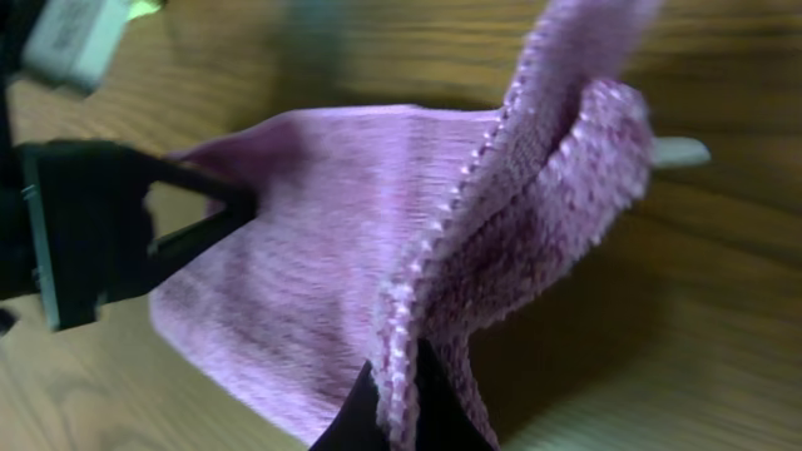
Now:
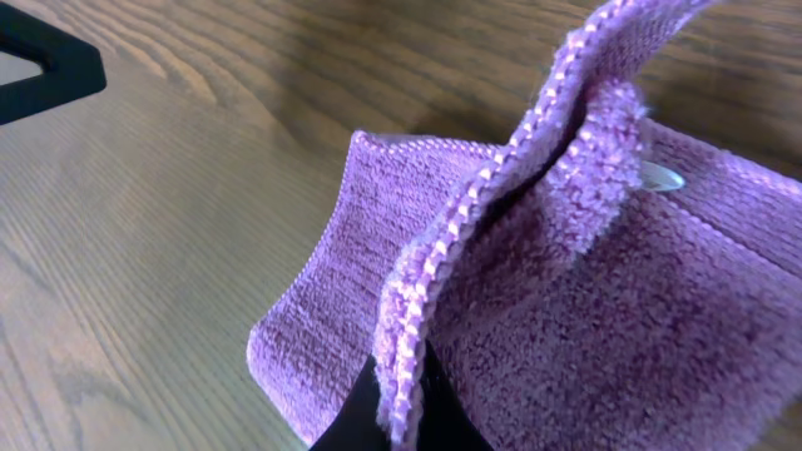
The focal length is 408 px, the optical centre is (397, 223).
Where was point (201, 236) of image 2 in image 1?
hidden
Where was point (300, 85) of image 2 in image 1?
[170, 118]
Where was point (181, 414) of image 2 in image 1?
[127, 380]
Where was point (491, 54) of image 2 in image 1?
[269, 64]
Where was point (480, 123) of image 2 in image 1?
[268, 111]
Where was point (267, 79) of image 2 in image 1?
[151, 120]
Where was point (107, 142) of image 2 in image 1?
hidden
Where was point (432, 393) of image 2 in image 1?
on the gripper
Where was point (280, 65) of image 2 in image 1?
[157, 108]
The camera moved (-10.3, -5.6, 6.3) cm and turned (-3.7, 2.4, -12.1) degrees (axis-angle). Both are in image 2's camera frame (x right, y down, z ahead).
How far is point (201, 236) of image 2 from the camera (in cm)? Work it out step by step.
Match in image 1: hidden, so can't triangulate
Estimated depth ≈ 23.5 cm
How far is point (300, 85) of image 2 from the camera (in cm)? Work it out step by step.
Match in image 1: (170, 118)
Lens distortion: small
Without the rotation = (170, 118) rotated by (3.7, -2.4, 12.1) degrees = (173, 37)
Parallax in x = 173 - 300 = -127 px
Pixels from centre = 173 - 397 = -224 px
Depth = (focal length · move right - pixels from centre · move ahead) / parallax = (408 · (-10.3) - (-224) · 6.3) / (-127) = (-4202.4 - (-1411.2)) / (-127) = -2791.2 / (-127) = 22.0 cm
